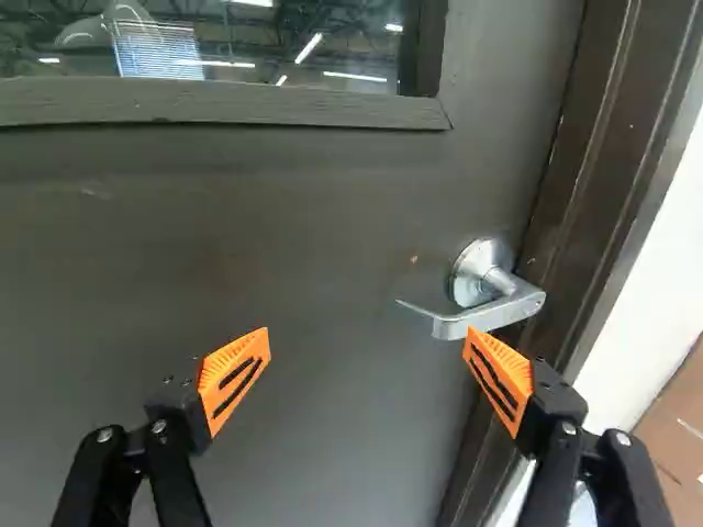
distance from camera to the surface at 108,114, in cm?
about 13.1 centimeters
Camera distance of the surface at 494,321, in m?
about 0.235 meters
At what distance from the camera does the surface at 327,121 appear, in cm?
about 17.2 centimeters
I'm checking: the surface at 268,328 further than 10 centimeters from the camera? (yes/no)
yes
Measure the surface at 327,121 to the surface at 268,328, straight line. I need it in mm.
about 167 millimeters
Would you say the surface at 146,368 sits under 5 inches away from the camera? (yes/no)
no
